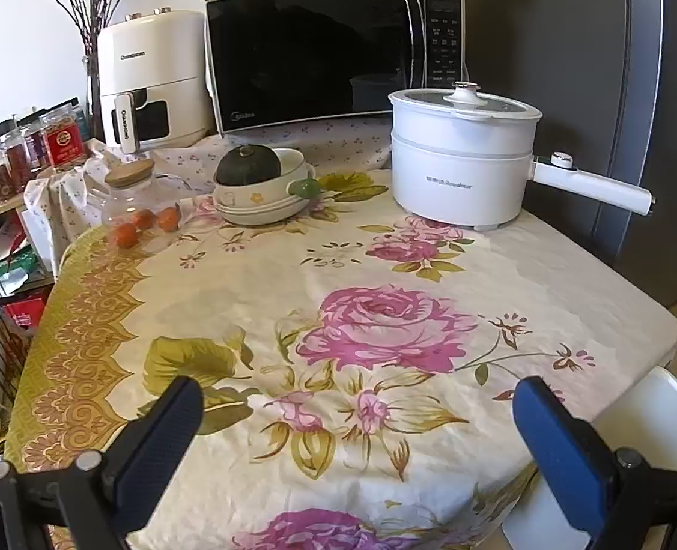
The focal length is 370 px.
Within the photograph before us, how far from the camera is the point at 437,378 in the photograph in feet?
1.00

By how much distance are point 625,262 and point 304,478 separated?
0.63 m

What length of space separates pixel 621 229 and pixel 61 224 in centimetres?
106.3

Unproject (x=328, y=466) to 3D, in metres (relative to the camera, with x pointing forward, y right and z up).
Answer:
(0.248, -0.008, -0.141)

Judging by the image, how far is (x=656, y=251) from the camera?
0.52m

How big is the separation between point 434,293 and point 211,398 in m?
0.26

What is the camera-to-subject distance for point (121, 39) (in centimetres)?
50.0

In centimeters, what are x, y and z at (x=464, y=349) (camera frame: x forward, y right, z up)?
(32.8, 11.8, -7.0)

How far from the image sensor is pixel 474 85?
1.530ft

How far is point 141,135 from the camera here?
1.985 feet

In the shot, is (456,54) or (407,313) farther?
(456,54)

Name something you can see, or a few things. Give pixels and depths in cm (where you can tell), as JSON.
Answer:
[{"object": "dark squash", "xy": [247, 167], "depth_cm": 51.9}, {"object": "microwave", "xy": [331, 55], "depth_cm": 54.0}, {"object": "glass jar", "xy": [139, 199]}, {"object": "white electric pot", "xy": [464, 163], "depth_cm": 44.6}, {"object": "air fryer", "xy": [151, 79], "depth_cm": 56.0}, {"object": "flowered tablecloth", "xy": [373, 319], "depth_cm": 37.2}]

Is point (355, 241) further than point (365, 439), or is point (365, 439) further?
point (355, 241)

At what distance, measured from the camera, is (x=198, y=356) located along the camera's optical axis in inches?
13.56

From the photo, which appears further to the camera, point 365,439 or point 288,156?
point 288,156

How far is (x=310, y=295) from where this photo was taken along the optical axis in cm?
41.3

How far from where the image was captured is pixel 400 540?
220 mm

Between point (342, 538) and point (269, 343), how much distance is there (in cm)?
20.0
